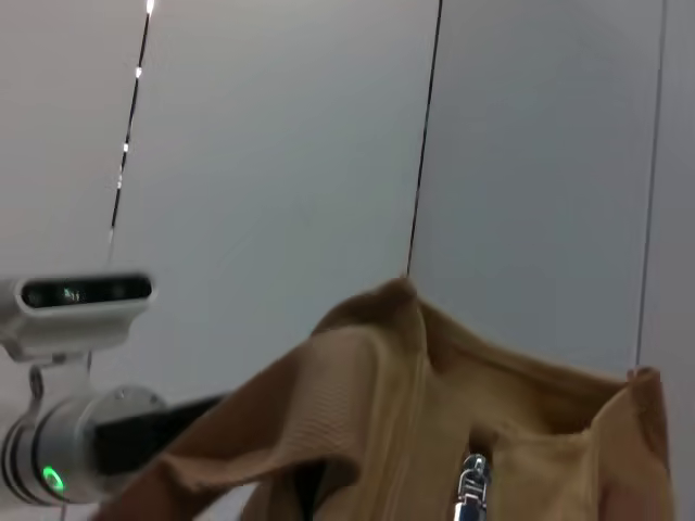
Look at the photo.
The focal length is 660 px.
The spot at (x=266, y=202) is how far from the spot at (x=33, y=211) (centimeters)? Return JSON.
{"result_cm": 28.4}

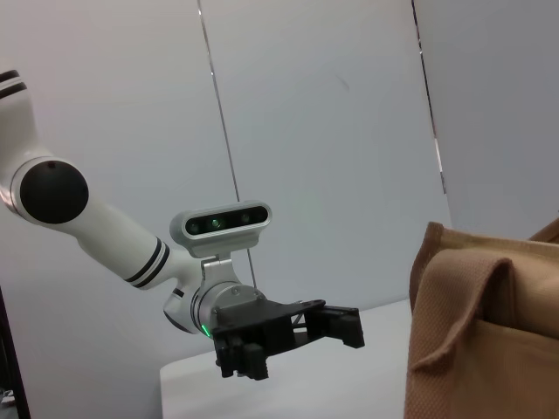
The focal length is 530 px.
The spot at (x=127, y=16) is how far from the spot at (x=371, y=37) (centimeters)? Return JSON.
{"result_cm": 44.9}

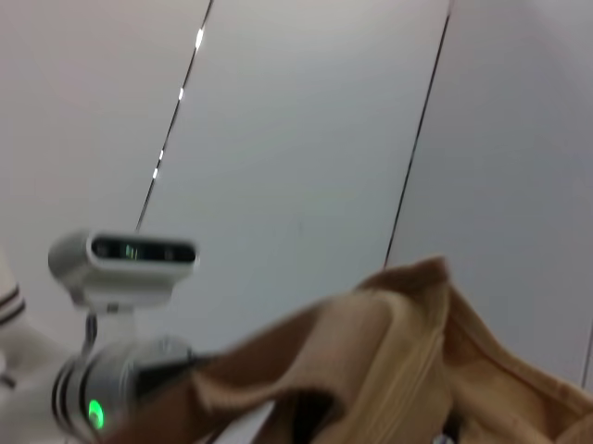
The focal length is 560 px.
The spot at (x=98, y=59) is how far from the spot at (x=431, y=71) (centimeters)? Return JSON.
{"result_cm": 56.5}

